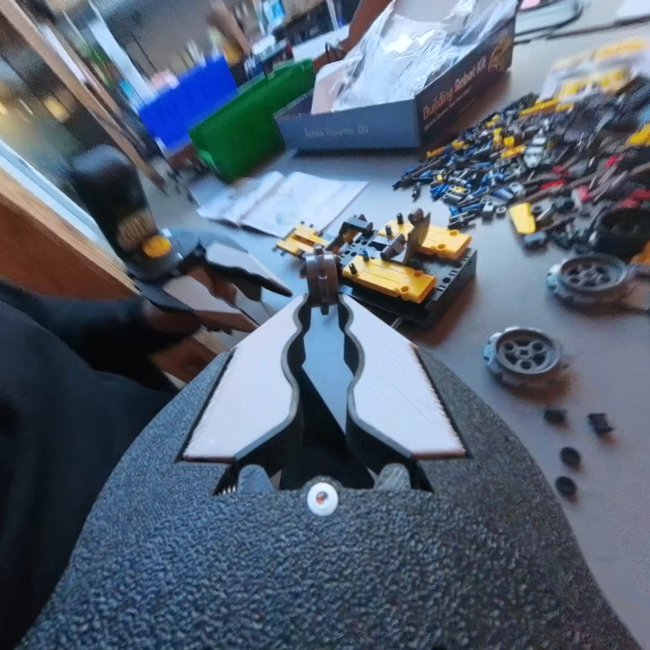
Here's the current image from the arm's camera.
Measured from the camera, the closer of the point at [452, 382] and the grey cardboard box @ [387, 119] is the point at [452, 382].
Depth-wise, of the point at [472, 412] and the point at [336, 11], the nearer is the point at [472, 412].
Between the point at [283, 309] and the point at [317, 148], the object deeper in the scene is the point at [317, 148].
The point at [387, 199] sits 330 millimeters from the camera.
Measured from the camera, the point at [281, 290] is 256 millimeters away.
